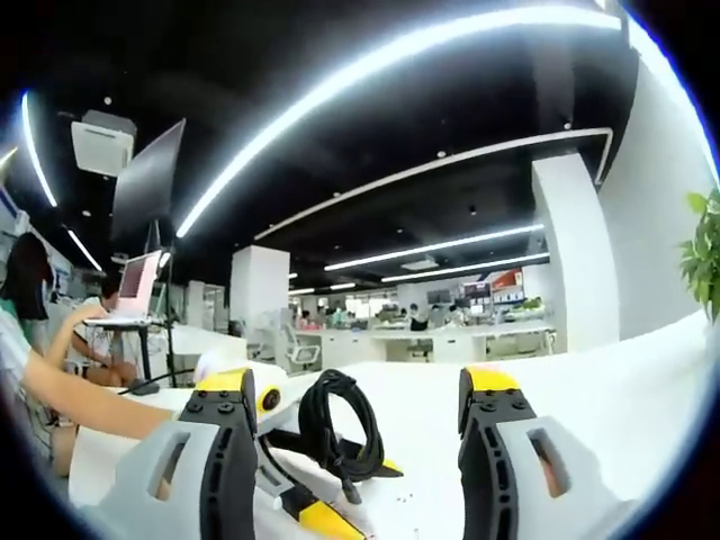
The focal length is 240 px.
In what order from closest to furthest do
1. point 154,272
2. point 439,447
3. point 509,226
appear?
point 439,447, point 154,272, point 509,226

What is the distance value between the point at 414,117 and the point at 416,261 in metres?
3.563

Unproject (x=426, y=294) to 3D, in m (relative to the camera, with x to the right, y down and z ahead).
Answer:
(1.560, 0.572, 5.231)

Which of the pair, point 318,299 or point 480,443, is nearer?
point 480,443

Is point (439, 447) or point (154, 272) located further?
point (154, 272)

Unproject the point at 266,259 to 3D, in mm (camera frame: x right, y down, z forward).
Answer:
(-2048, -216, 5008)

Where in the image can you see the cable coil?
(340, 433)

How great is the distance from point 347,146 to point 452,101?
1357 mm

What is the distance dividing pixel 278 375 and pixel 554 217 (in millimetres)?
3109

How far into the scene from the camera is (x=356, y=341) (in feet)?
9.821

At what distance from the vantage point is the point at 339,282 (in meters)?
5.539

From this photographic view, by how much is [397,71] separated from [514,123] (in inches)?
57.90

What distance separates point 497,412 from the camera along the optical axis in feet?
0.210

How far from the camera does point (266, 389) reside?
176 millimetres

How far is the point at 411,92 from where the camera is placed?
182.5 centimetres

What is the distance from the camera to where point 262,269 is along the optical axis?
489.8 cm

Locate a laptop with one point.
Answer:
(135, 295)

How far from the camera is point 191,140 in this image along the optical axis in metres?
2.056

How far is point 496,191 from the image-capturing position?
123.58 inches
